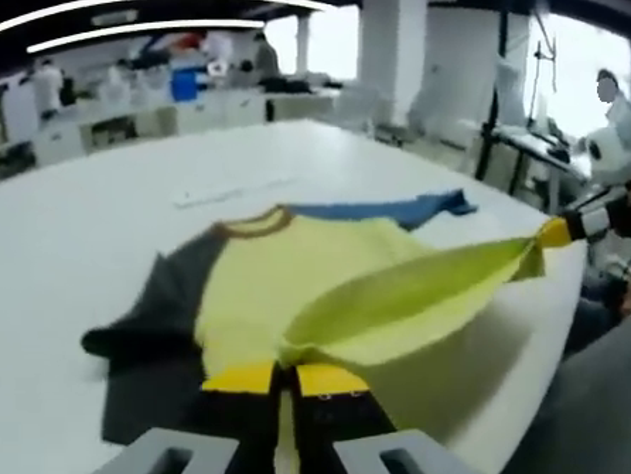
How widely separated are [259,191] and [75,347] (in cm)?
42.4

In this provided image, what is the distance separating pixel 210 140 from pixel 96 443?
0.914 m

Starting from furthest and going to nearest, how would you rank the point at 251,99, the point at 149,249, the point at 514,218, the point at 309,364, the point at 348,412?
the point at 251,99 > the point at 514,218 > the point at 149,249 > the point at 309,364 > the point at 348,412

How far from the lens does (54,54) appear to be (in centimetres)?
332.5

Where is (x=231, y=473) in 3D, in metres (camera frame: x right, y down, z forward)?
(-0.016, 0.050, 0.047)

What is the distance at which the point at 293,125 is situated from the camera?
1154 millimetres

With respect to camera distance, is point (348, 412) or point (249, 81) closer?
point (348, 412)

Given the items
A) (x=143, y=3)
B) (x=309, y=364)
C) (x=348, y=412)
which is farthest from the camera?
(x=143, y=3)

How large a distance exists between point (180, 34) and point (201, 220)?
6.233 meters

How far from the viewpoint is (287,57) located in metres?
5.458

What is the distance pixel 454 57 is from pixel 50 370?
5.178 m

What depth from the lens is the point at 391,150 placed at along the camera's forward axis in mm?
920

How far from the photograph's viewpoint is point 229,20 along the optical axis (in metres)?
5.101

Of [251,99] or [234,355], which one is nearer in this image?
[234,355]

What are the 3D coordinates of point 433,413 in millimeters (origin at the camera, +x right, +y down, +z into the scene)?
(105, 150, 211)

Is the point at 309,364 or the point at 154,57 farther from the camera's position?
the point at 154,57

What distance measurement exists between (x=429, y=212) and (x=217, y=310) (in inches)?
15.94

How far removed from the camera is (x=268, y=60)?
3956 mm

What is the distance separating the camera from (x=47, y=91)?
2.362 m

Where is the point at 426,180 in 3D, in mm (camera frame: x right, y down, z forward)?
(279, -138, 705)

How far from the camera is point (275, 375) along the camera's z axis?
9.5 centimetres

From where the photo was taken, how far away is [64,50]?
11.253 feet

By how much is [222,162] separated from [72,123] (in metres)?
1.779
